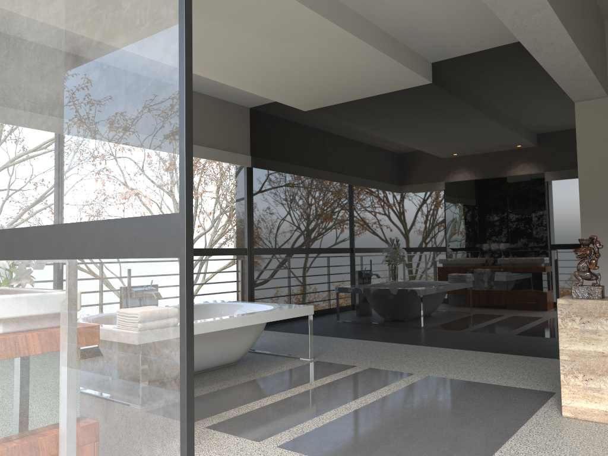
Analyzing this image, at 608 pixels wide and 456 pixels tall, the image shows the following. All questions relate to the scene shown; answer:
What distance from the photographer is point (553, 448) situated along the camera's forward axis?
104 inches

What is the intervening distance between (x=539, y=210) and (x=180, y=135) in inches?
178

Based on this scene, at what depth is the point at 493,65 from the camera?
5214mm

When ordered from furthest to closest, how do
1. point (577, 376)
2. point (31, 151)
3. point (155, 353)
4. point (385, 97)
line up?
point (31, 151) > point (385, 97) > point (577, 376) > point (155, 353)

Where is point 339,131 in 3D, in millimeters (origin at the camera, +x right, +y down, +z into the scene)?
(422, -1090, 6294)

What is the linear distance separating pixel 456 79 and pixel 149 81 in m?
3.29

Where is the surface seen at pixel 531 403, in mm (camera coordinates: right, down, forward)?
(1475, 1170, 3410)

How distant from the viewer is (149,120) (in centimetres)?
334

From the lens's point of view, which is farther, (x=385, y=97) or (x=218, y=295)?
(x=218, y=295)

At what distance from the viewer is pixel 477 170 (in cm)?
527

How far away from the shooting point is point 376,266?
5.93 meters

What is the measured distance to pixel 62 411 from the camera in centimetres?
264

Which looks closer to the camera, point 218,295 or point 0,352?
point 0,352

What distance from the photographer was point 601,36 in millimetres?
4409

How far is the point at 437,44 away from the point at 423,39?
208mm

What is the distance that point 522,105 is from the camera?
198 inches

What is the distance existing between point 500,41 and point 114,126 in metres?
3.76

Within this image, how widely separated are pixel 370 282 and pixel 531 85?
262 cm

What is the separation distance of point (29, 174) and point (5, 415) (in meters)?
2.66

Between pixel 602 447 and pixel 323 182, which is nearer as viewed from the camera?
pixel 602 447

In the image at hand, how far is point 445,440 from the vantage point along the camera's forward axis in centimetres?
277

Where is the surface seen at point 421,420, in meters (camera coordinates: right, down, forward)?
(0.69, 1.17, 3.11)

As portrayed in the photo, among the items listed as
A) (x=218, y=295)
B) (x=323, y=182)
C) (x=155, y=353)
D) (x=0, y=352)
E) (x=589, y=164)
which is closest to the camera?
(x=155, y=353)
